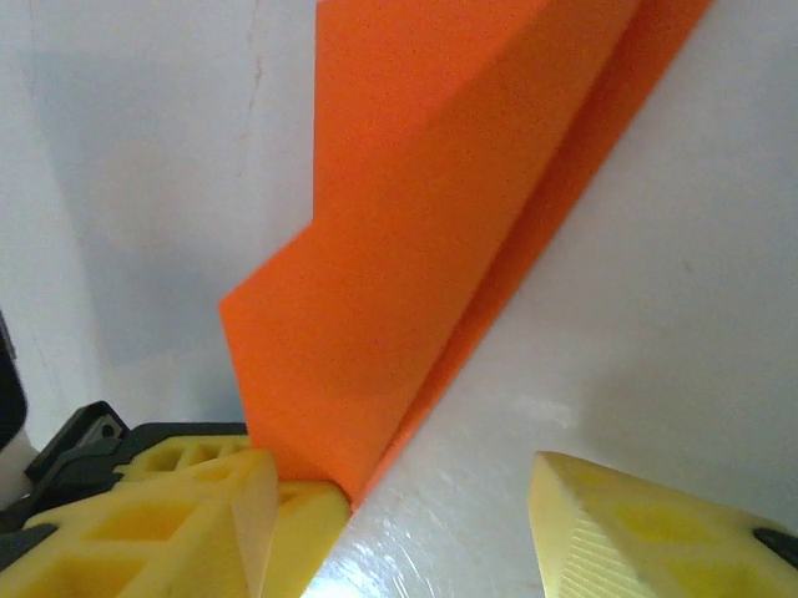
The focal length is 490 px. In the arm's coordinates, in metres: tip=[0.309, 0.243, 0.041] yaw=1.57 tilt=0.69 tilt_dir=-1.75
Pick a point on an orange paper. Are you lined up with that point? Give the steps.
Orange paper: at (447, 156)
Going straight down, the gripper lands at: (479, 411)
Offset right in the picture ≈ -0.007 m
Offset up in the picture ≈ 0.058 m
Picture right, in the arm's axes = (cos(yaw), sin(yaw)) = (cos(1.57), sin(1.57)) = (0.001, 1.000)
Picture up, in the arm's axes = (-sin(yaw), cos(yaw)) = (-1.000, 0.001)
Move = offset right × picture right + offset up × picture up = -0.007 × (0.001, 1.000) + 0.058 × (-1.000, 0.001) = (-0.058, -0.007) m
New position = tip + move = (0.309, 0.243) + (-0.058, -0.007) = (0.251, 0.236) m
Length of the move = √((-0.058)² + (-0.007)²) = 0.058 m
Lined up (within 0.02 m)? 0.058 ≥ 0.02, so no
